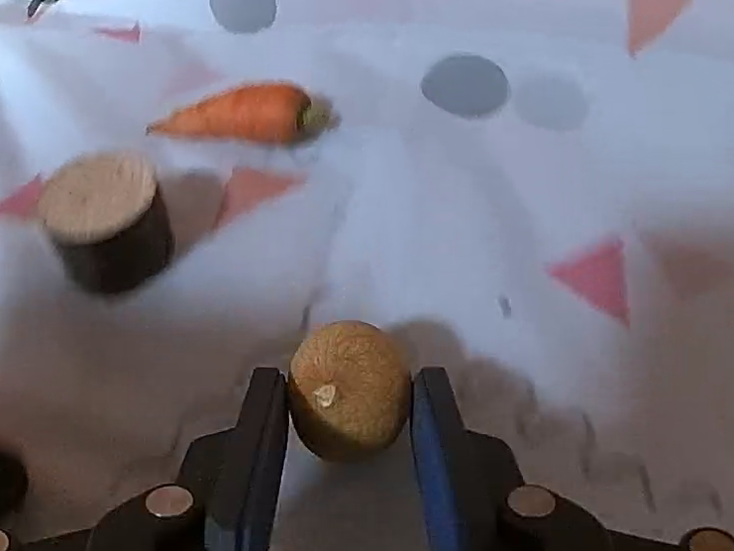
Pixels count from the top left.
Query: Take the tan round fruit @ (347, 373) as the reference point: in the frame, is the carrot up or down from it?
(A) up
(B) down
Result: (A) up
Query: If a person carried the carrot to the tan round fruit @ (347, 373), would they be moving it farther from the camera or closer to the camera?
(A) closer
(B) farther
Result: (A) closer
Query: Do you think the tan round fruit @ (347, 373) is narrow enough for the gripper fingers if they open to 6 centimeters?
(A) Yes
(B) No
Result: (A) Yes
